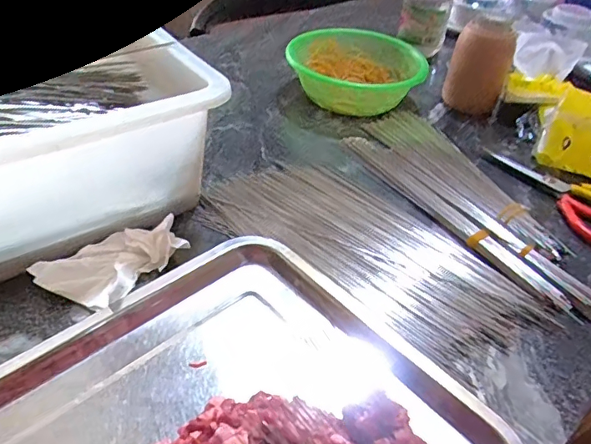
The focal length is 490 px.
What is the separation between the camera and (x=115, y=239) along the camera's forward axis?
1.476 ft

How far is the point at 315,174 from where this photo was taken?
0.565 m

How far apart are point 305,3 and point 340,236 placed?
0.998 meters

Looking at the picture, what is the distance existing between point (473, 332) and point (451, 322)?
1.9 centimetres

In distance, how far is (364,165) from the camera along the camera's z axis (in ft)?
1.922

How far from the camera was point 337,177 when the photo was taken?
567 mm

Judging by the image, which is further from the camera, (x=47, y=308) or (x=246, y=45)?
(x=246, y=45)

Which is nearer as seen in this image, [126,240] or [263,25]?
[126,240]

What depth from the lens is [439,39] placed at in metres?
0.969

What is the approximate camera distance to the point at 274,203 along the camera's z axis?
1.681ft

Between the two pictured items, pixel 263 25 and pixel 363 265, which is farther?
pixel 263 25

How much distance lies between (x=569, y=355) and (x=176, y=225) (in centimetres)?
37.0

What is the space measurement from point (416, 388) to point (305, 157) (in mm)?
327

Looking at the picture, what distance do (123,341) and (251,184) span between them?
0.727ft

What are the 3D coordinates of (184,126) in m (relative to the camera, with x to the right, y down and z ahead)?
(-0.102, -0.088, 0.449)

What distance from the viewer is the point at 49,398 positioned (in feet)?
1.105

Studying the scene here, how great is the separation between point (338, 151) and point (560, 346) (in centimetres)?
33.0

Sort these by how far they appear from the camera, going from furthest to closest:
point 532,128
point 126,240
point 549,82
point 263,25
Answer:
1. point 263,25
2. point 549,82
3. point 532,128
4. point 126,240

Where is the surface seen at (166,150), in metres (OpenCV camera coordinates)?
(-0.119, -0.066, 0.454)

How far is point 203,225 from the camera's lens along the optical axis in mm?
493

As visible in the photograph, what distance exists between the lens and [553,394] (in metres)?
0.368

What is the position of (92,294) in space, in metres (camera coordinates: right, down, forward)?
(-0.169, 0.060, 0.408)

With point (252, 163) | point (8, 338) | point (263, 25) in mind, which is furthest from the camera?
point (263, 25)
